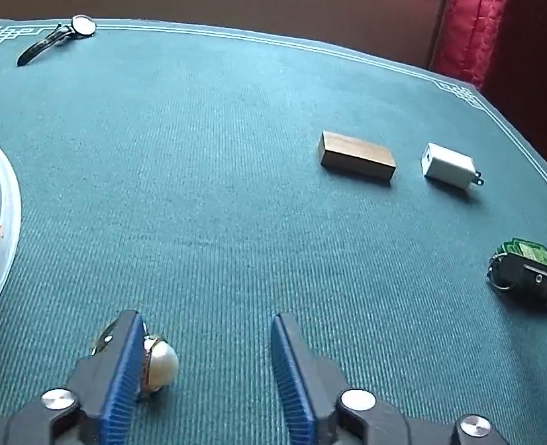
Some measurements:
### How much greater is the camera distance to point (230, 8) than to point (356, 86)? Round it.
Approximately 25 cm.

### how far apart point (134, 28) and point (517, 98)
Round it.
Approximately 64 cm.

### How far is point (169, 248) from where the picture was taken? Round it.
Approximately 21 cm.

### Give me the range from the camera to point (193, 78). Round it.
Approximately 36 cm.

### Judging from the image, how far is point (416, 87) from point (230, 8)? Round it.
Approximately 40 cm.

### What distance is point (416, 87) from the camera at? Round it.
Approximately 50 cm.

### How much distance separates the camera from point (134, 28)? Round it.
Approximately 44 cm.

